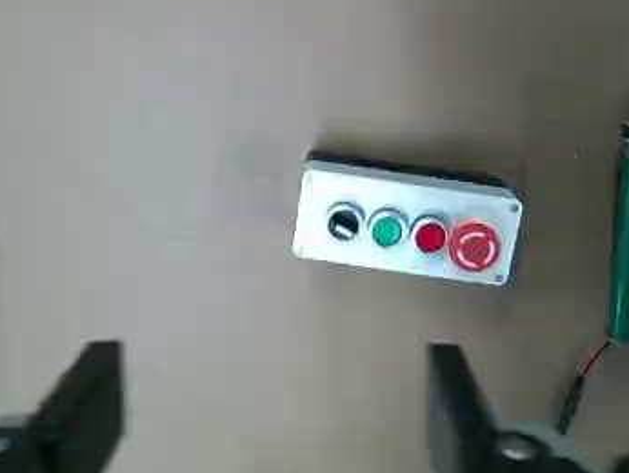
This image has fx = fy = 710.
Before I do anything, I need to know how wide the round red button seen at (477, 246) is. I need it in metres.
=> 0.037m
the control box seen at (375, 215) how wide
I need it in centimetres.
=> 7.9cm
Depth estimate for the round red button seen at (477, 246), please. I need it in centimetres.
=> 52.4cm
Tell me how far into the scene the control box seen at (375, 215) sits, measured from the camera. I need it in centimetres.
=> 53.6cm
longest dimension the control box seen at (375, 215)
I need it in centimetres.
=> 17.0cm
